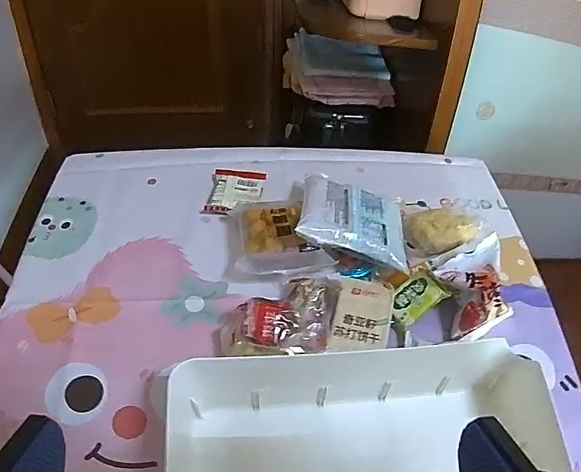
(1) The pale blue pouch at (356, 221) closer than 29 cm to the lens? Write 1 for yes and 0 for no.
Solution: 0
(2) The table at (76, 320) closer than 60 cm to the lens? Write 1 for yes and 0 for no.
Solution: 1
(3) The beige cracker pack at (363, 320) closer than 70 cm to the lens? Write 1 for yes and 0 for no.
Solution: 1
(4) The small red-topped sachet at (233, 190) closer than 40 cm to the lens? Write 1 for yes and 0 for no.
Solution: 0
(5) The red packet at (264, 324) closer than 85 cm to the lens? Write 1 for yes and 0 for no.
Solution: 1
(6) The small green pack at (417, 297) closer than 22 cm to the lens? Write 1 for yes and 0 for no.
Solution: 0
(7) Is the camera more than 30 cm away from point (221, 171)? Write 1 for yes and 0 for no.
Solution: 1
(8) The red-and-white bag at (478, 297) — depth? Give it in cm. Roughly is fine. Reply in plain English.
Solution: Along the camera's viewing axis, the red-and-white bag at (478, 297) is 44 cm out.
